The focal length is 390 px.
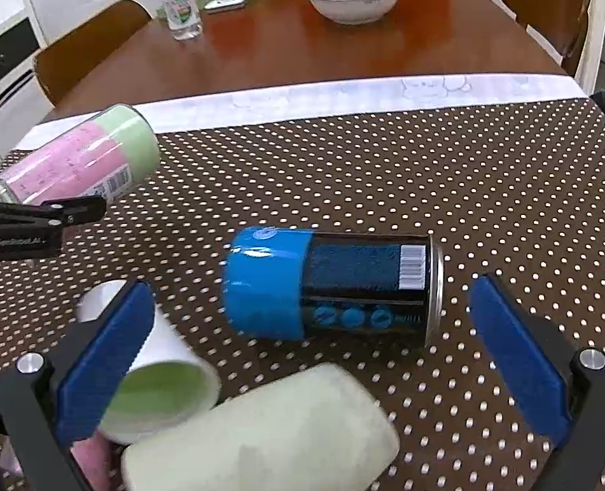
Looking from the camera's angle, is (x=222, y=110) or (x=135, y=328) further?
(x=222, y=110)

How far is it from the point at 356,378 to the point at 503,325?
0.14 m

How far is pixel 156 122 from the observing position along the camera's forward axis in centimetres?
45.3

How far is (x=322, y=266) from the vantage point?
7.78 inches

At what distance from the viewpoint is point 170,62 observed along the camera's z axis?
59.6 cm

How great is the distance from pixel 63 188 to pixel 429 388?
25.9 cm

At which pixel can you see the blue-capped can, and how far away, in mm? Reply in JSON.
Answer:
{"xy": [333, 285], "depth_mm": 194}

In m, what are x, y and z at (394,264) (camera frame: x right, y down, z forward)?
(0.045, 0.010, 0.190)

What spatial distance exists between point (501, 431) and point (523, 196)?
0.613 ft

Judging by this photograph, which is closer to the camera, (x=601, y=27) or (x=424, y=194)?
(x=424, y=194)

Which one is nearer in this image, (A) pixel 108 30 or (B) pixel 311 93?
(B) pixel 311 93

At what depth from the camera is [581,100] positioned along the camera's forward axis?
33.8cm

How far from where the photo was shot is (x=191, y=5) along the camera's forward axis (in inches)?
24.83

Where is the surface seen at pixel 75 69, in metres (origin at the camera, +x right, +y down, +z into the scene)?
(-0.521, -0.369, 0.711)

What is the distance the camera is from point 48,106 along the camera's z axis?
126.3 centimetres

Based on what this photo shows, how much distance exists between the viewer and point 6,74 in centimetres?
102.4

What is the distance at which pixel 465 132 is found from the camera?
0.34m

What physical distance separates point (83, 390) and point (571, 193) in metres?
0.34
